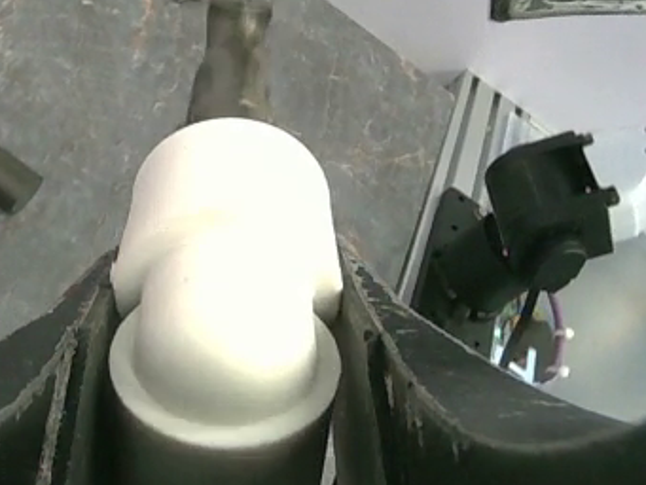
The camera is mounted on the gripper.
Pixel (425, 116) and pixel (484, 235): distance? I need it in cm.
20.7 cm
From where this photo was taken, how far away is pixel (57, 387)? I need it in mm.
83 mm
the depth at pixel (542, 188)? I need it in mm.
508 mm
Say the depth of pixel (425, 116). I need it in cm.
73.3 cm
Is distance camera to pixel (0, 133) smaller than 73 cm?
yes
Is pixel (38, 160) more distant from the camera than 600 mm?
no
